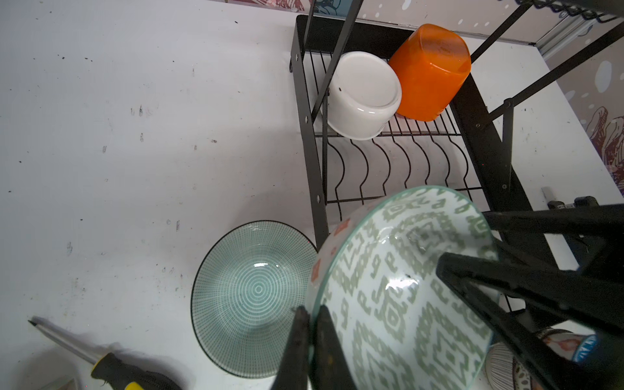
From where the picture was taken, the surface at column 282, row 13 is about 40.4 cm away.
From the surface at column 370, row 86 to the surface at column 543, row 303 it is 25.7 cm.
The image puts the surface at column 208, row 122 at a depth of 30.1 cm.
